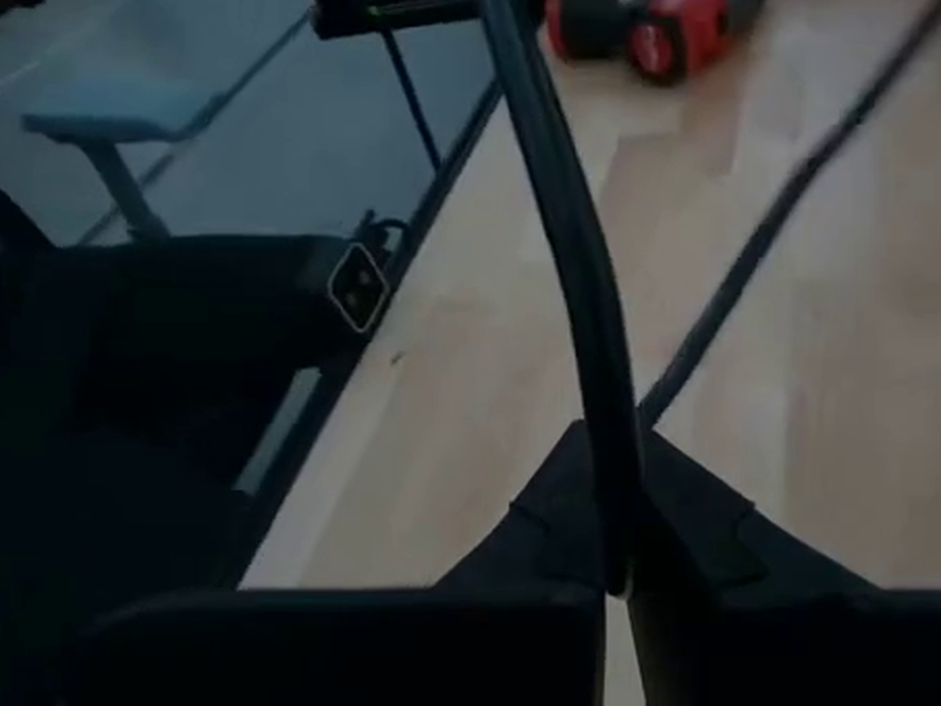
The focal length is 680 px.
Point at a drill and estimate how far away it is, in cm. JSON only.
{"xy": [674, 23], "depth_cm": 48.8}
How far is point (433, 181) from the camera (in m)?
0.519
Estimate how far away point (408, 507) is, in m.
0.331
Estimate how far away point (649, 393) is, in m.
0.341
